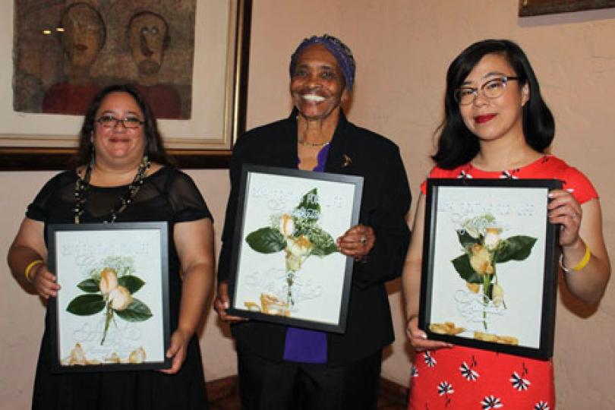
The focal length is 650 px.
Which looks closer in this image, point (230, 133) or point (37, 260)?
point (37, 260)

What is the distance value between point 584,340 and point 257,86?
79.9 inches

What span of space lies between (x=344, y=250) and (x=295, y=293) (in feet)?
0.64

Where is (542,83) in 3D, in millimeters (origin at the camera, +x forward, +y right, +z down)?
(2807, 1014, -523)

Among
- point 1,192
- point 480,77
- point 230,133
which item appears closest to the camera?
point 480,77

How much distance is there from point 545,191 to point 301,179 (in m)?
0.68

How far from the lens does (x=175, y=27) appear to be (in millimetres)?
3123

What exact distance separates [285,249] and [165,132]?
4.98 ft

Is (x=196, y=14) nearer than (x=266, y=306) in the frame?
No

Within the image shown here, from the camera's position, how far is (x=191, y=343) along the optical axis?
7.00 ft

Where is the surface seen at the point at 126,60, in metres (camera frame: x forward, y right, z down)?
(2.97, -0.83, -0.66)

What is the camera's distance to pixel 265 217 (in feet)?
6.24

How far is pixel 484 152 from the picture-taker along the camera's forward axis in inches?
69.2

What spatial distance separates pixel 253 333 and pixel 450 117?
2.94 ft

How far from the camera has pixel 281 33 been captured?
11.7 feet

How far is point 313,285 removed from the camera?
1.89 m

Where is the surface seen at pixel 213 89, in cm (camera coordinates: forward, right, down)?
(332, -48, -59)

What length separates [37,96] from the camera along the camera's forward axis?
274 cm

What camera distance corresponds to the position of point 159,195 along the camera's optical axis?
6.72 ft

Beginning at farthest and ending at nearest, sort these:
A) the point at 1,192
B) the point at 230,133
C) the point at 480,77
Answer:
the point at 230,133 > the point at 1,192 > the point at 480,77

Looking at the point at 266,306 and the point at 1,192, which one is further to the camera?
the point at 1,192

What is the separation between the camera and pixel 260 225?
6.26 ft

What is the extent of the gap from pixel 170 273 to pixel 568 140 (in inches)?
67.8
